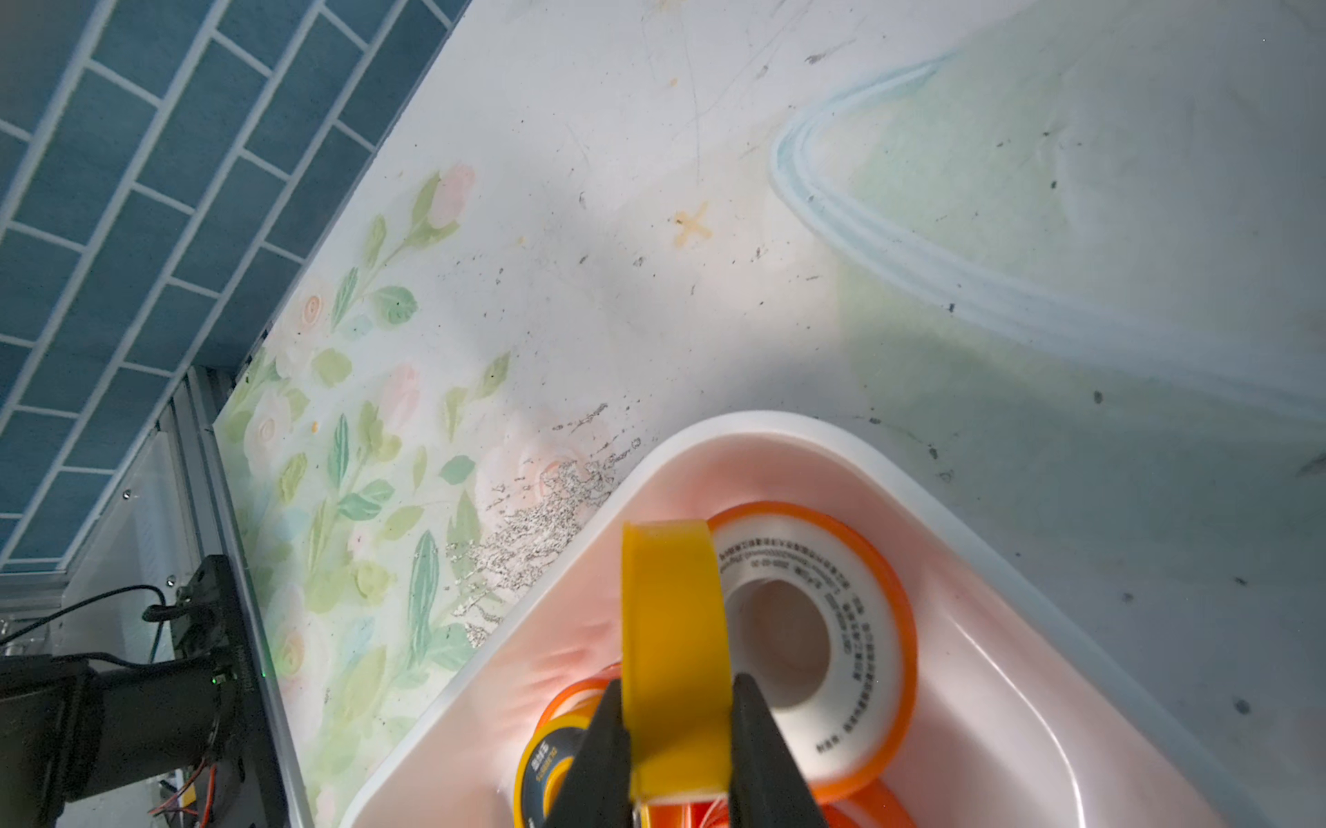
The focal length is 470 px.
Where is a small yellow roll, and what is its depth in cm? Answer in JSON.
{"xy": [671, 610], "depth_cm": 8.2}
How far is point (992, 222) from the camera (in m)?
0.172
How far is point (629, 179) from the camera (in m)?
0.255
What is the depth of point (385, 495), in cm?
29.6
